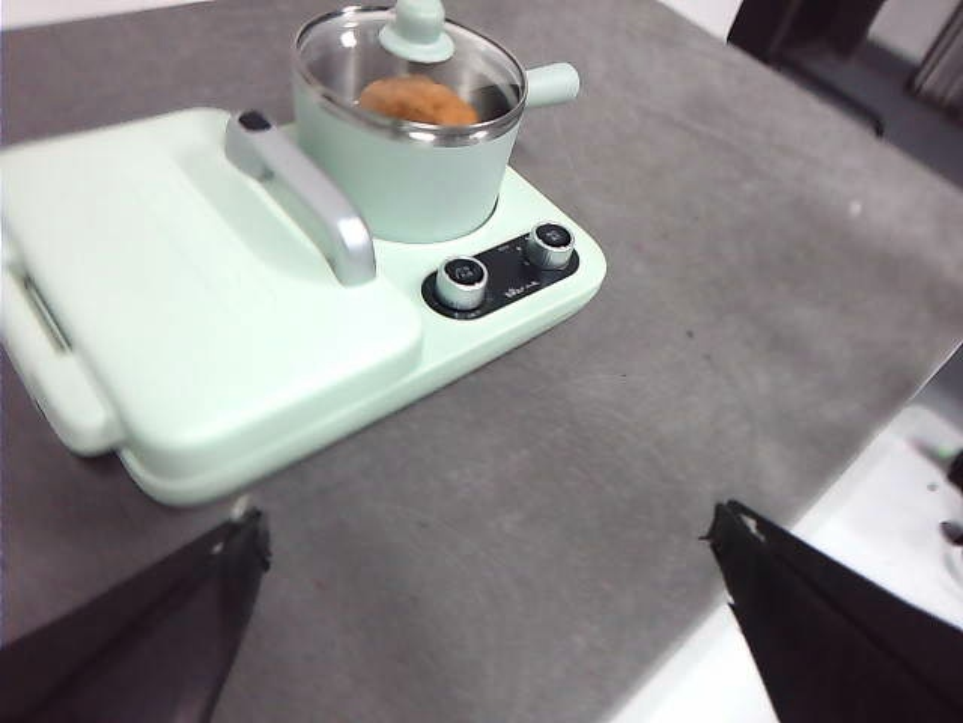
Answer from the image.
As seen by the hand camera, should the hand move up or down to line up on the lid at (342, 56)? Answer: Up.
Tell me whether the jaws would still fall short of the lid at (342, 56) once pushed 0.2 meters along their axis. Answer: Yes.
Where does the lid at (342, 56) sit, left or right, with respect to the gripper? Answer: Left.
